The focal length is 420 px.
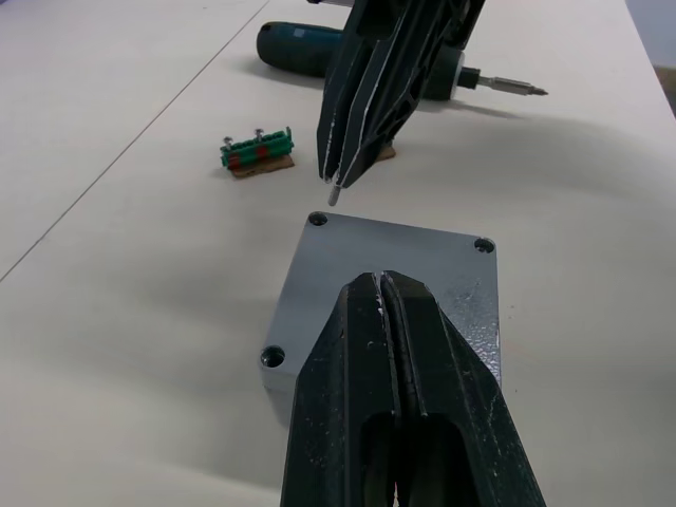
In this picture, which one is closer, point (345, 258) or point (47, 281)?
point (345, 258)

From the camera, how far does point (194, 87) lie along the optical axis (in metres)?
0.344

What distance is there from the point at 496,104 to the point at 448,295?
0.253 metres

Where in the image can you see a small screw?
[333, 194]

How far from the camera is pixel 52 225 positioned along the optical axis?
0.245m

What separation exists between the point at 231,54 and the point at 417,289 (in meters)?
0.376

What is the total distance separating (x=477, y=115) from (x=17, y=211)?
329mm

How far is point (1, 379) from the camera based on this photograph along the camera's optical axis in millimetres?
183

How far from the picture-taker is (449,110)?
33.1 cm

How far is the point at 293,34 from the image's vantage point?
0.337m

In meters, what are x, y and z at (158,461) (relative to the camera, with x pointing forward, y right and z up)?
(0.161, -0.070, -0.081)

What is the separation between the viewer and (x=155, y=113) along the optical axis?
0.321m

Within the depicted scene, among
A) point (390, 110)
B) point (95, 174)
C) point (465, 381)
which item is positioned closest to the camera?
point (465, 381)

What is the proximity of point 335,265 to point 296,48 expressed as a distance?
25.2 cm

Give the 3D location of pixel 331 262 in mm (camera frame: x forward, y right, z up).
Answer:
(156, -3, -3)

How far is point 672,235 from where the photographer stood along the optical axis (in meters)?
0.246

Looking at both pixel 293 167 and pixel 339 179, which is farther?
pixel 293 167

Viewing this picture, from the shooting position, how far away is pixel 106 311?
207 mm
